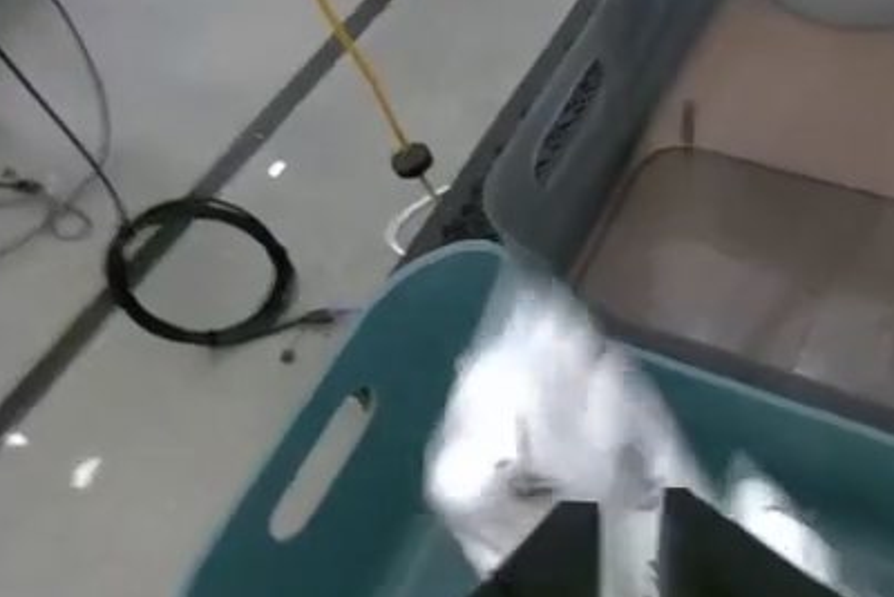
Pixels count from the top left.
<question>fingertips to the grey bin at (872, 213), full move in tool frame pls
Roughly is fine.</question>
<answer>right by 110 mm, up by 24 mm, forward by 187 mm</answer>
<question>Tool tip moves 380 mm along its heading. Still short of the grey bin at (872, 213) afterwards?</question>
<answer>no</answer>
